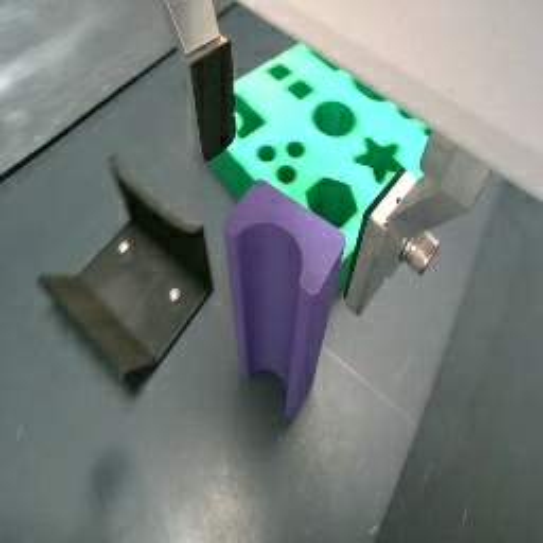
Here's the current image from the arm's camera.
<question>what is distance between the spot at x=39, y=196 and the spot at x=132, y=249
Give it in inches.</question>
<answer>about 5.8 inches</answer>
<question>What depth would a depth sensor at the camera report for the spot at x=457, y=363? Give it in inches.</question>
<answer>about 11.2 inches</answer>
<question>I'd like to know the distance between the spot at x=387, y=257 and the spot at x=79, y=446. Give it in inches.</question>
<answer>about 10.7 inches</answer>
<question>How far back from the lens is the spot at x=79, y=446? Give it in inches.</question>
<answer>about 10.6 inches</answer>
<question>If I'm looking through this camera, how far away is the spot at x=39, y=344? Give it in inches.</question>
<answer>about 12.2 inches</answer>
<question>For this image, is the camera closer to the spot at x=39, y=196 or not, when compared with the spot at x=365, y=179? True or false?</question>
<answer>false</answer>
